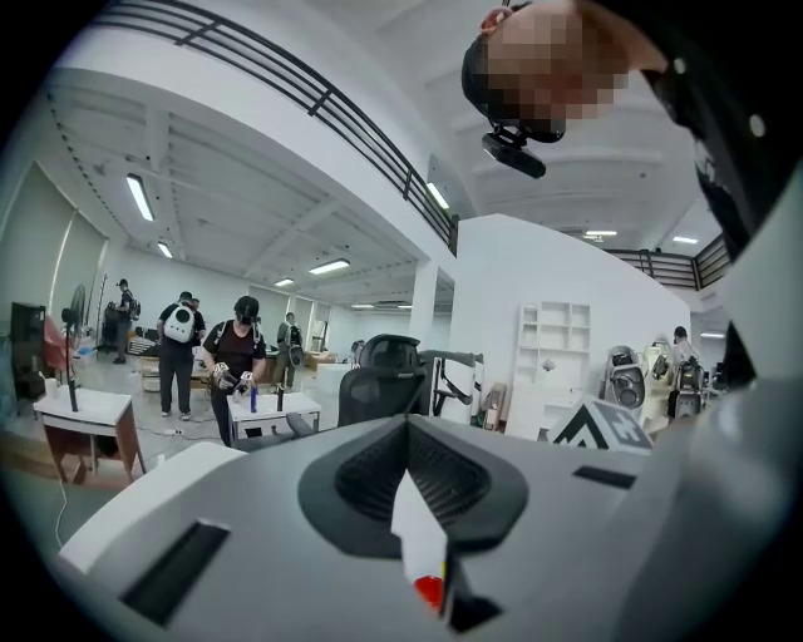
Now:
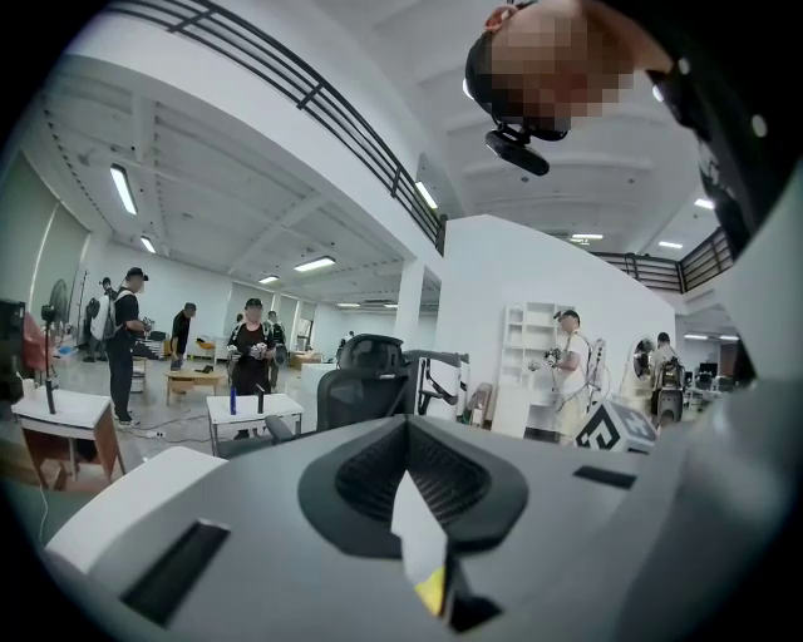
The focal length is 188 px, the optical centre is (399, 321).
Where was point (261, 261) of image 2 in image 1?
[277, 264]
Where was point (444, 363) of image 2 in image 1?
[459, 362]
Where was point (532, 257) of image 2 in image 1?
[546, 256]
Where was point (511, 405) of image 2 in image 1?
[525, 405]
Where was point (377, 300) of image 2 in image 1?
[390, 301]
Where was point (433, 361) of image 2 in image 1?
[448, 361]
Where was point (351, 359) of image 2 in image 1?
[370, 358]
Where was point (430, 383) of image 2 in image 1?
[445, 382]
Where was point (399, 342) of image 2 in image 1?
[416, 342]
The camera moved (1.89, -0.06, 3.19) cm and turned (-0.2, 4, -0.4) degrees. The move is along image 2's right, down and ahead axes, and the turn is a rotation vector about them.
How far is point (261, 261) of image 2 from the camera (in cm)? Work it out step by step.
Match in image 1: (277, 264)
Lens distortion: too large to triangulate
Depth: about 365.6 cm
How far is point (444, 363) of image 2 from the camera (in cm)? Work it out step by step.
Match in image 1: (459, 362)
Lens distortion: small
Without the rotation = (459, 362) rotated by (0.2, -4, 0.4) degrees = (445, 361)
Shift in y = 361 - 363 = -2 px, too small to triangulate
Depth: about 180.9 cm
